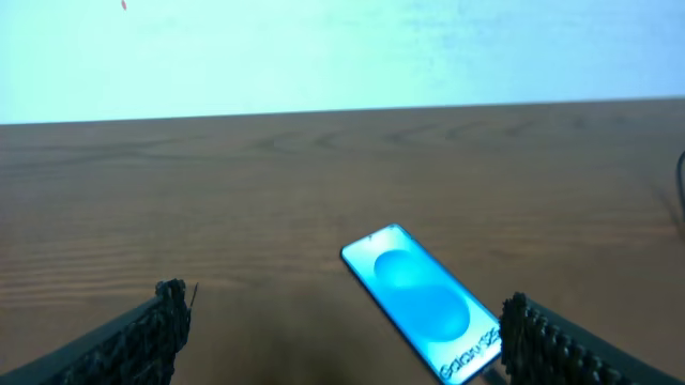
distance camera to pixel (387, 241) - 35.3 centimeters
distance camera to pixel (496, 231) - 38.0 centimeters
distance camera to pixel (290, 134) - 53.1 centimeters
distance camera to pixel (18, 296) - 29.9 centimeters
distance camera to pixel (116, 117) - 54.9 centimeters
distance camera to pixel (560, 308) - 30.7 centimeters
